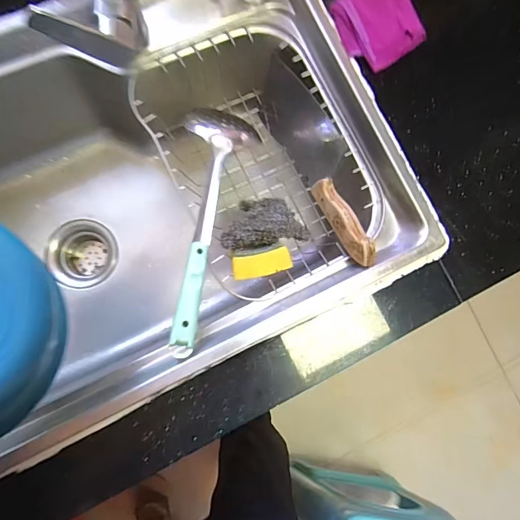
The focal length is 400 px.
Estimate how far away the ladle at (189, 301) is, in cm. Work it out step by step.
Endpoints: (208, 107), (187, 356)
Actual span ≈ 29.4 cm
Span in pixels = √((208 - 187)² + (356 - 107)²) = 250 px
Depth = focal length · actual span / span in pixels = 400 · 29.4 / 250 = 47.0 cm
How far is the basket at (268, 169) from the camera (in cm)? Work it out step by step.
Endpoints: (201, 41), (313, 281)
Actual span ≈ 35.6 cm
Span in pixels = √((313 - 201)² + (281 - 41)²) = 265 px
Depth = focal length · actual span / span in pixels = 400 · 35.6 / 265 = 53.7 cm
